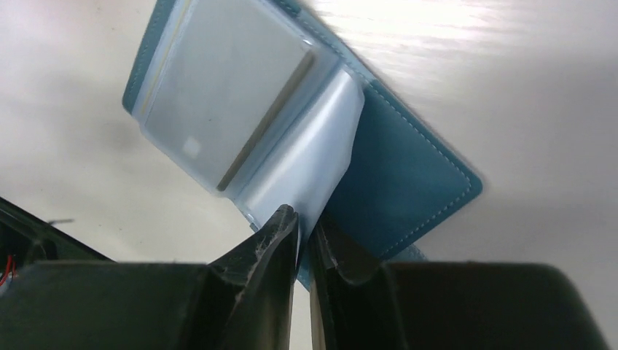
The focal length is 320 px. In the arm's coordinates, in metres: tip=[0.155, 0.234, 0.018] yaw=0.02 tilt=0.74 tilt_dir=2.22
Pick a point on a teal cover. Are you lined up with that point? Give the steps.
Teal cover: pixel (397, 179)
Spot straight below the gripper: (312, 204)
Offset right in the picture ≈ 0.041 m
Offset up in the picture ≈ 0.021 m
Picture right, in the arm's axes = (cos(yaw), sin(yaw)) = (cos(0.02), sin(0.02)) = (1.000, 0.020)
Picture up, in the arm's axes = (-sin(yaw), cos(yaw)) = (-0.020, 1.000)
Move = offset right × picture right + offset up × picture up = 0.041 × (1.000, 0.020) + 0.021 × (-0.020, 1.000) = (0.041, 0.022) m
Goal = tip + move = (0.155, 0.234) + (0.041, 0.022) = (0.196, 0.256) m
Distance to move = √(0.041² + 0.022²) = 0.047 m
Lined up (within 0.02 m)? 0.047 ≥ 0.02, so no
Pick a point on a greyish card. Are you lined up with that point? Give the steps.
Greyish card: pixel (218, 109)
Spot straight below the gripper: (312, 204)
Offset right in the picture ≈ -0.042 m
Offset up in the picture ≈ 0.047 m
Picture right, in the arm's axes = (cos(yaw), sin(yaw)) = (cos(0.02), sin(0.02)) = (1.000, 0.020)
Picture up, in the arm's axes = (-sin(yaw), cos(yaw)) = (-0.020, 1.000)
Move = offset right × picture right + offset up × picture up = -0.042 × (1.000, 0.020) + 0.047 × (-0.020, 1.000) = (-0.043, 0.046) m
Goal = tip + move = (0.155, 0.234) + (-0.043, 0.046) = (0.112, 0.280) m
Distance to move = √((-0.043)² + 0.046²) = 0.063 m
Lined up (within 0.02 m)? 0.063 ≥ 0.02, so no
